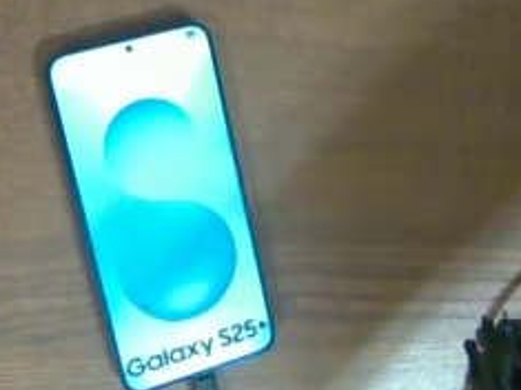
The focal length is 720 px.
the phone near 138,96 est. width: 7.3 centimeters
